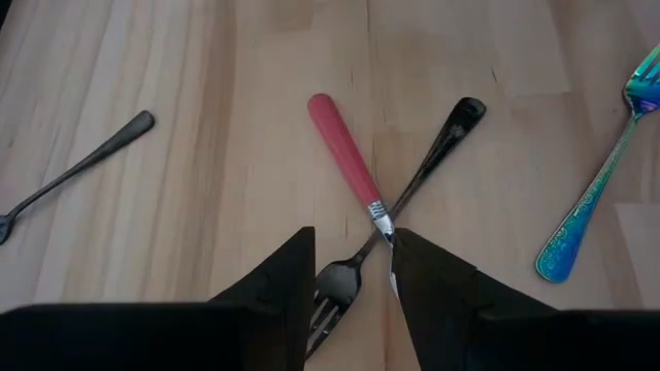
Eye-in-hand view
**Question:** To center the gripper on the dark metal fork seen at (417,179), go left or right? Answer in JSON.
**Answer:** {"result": "right"}

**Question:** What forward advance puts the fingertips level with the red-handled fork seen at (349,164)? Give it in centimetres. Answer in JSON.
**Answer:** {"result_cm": 12.4}

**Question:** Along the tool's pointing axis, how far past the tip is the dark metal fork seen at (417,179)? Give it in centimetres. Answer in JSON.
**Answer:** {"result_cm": 11.2}

